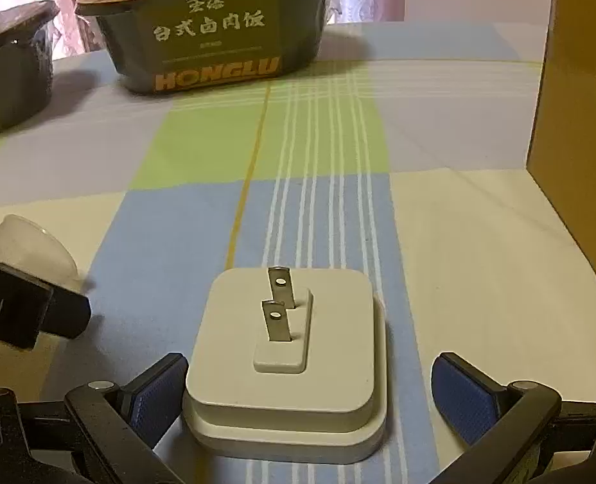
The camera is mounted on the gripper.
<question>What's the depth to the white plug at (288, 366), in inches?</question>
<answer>Roughly 4.9 inches from the viewpoint.</answer>
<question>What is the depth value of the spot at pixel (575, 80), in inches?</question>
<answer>Looks like 7.1 inches.</answer>
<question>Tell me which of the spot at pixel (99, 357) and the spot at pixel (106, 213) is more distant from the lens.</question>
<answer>That would be the spot at pixel (106, 213).</answer>
